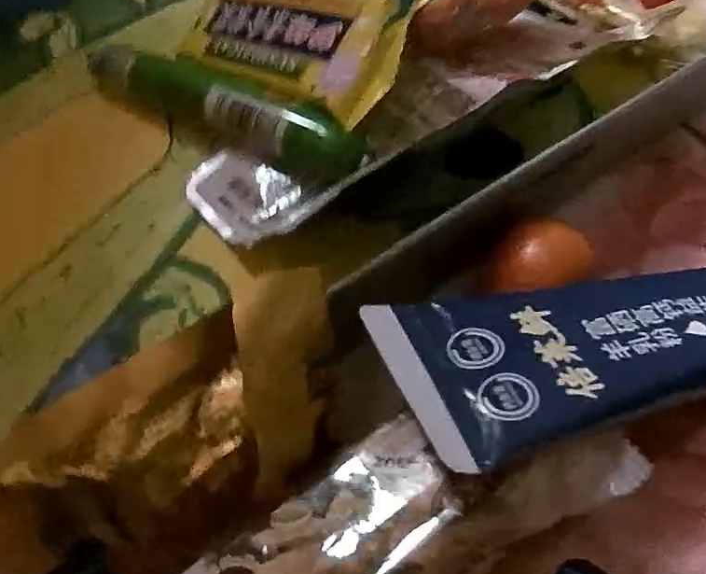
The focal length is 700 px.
So how far away from us is the green tube at 225,111 in this picture?
[A] 215 millimetres
[B] 117 millimetres
[C] 394 millimetres
[D] 64 millimetres
-> A
The crumpled gold wrapper at 113,442 and the point at 256,114: which one is nearer to the camera?
[A] the point at 256,114
[B] the crumpled gold wrapper at 113,442
-> B
Determine whether the small orange fruit at 542,256 is located at a distance greater than 80 millimetres from the camera.
[A] Yes
[B] No
-> A
The yellow packet at 290,32 is how far from the camera?
[A] 144 millimetres
[B] 212 millimetres
-> B
Quick check: how far is the crumpled gold wrapper at 113,442 from the yellow packet at 290,32?
[A] 272 millimetres
[B] 142 millimetres
[C] 74 millimetres
-> B
Depth check: is the point at 297,539 in front of the small foil sachet at 248,195 from the camera's point of view?
[A] No
[B] Yes
-> B
